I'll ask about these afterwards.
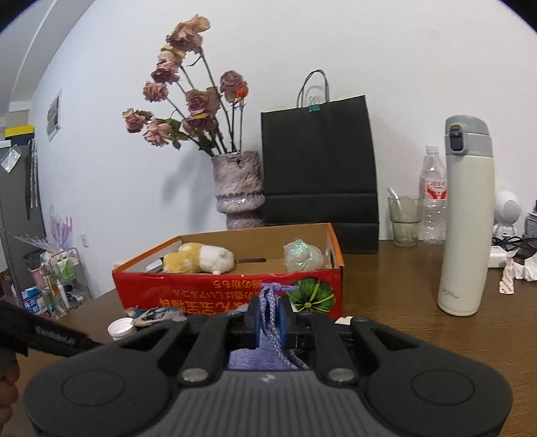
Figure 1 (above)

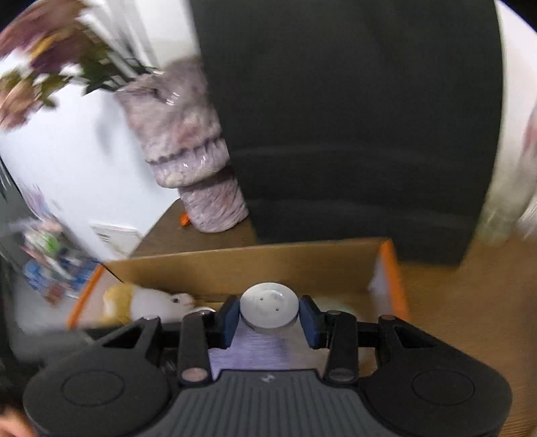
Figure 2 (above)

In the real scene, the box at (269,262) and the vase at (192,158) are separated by 15.2 centimeters, point to point.
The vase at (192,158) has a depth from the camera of 26.6 centimeters.
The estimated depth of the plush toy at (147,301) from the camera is 23.1 centimeters.
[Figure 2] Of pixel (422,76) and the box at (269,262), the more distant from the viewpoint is the box at (269,262).
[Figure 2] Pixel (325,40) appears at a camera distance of 13.8 centimeters.
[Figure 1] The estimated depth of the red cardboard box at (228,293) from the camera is 28.6 centimeters.
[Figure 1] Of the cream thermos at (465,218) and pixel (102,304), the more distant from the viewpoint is pixel (102,304).
